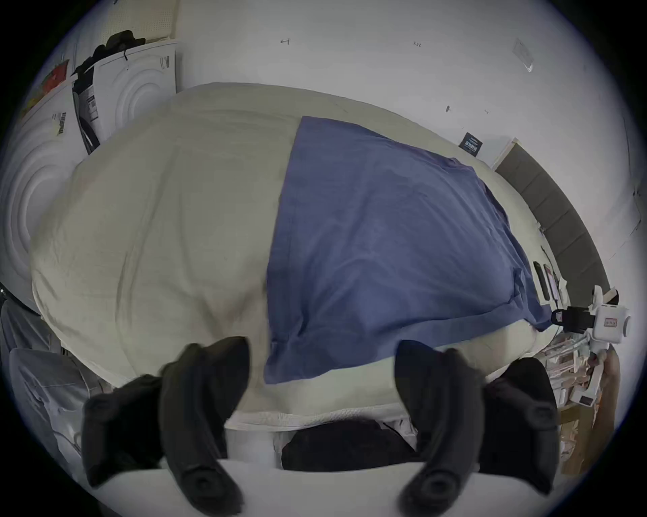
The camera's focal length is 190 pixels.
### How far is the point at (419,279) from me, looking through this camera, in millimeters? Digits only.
217

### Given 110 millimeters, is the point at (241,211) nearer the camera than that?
No.

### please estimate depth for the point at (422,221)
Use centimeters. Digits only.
27.8

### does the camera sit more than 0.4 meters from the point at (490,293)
No.

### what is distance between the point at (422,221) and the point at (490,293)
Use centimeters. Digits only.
17.6

